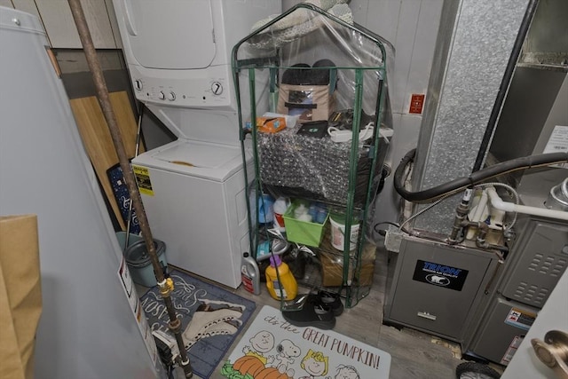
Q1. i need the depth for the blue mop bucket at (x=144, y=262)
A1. 199.6cm

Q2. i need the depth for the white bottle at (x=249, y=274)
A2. 198.7cm

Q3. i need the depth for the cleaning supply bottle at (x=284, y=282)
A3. 195.1cm

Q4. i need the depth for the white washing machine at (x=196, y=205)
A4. 185.1cm

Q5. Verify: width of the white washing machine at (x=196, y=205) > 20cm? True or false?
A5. true

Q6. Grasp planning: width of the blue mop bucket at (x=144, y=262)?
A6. 28.8cm

